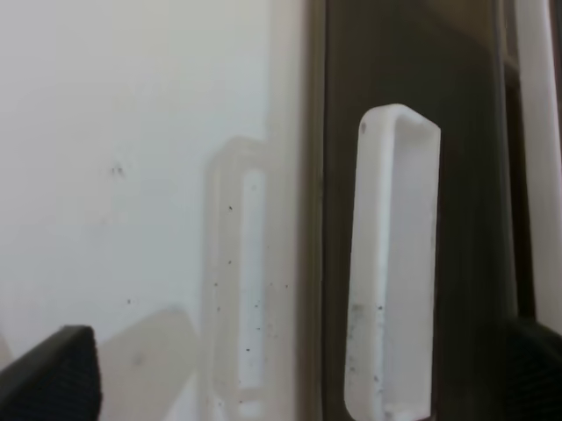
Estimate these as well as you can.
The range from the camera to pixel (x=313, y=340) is 218 mm.
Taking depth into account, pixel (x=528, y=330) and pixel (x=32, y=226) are 123 mm apart.
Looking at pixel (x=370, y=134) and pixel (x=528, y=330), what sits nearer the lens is pixel (x=528, y=330).
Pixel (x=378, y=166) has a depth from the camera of 153 mm.
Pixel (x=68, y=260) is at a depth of 151 mm.
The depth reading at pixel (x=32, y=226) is 145 mm.
